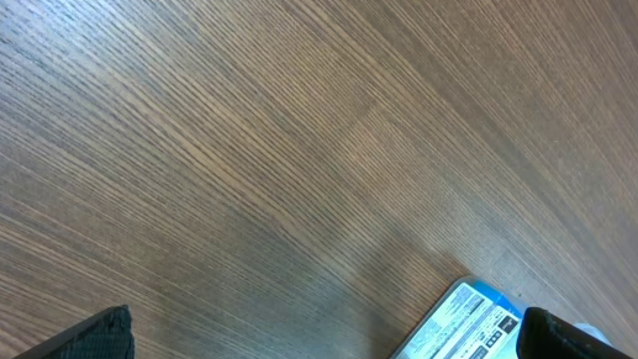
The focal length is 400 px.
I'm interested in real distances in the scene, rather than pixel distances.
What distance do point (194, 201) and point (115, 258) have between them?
51mm

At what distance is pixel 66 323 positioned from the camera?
0.214 metres

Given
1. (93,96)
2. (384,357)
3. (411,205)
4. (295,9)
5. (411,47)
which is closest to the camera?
(93,96)

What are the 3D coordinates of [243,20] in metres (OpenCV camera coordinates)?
(-0.039, -0.083, 0.212)

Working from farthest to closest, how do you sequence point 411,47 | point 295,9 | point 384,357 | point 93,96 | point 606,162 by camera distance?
point 606,162, point 384,357, point 411,47, point 295,9, point 93,96

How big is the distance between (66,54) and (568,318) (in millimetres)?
419

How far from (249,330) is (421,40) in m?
0.209

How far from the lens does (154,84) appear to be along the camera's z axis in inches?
8.07

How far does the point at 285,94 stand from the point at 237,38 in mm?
38

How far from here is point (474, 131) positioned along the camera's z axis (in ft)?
0.896

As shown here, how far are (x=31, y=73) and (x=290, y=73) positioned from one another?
12.4 centimetres

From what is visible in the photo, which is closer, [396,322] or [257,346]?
[257,346]

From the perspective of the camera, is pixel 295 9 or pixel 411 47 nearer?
pixel 295 9

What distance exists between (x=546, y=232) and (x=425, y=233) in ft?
0.379

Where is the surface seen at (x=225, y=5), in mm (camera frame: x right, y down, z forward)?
(-48, -89, 208)

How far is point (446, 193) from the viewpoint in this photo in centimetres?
27.6

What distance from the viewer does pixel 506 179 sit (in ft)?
0.956

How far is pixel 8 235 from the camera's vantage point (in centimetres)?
19.8

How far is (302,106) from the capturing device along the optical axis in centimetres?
23.2

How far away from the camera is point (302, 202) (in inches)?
9.60

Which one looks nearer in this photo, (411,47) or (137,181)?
(137,181)

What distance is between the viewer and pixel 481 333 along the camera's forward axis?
0.257 m

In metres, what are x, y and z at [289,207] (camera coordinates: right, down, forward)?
(-0.018, 0.017, 0.242)
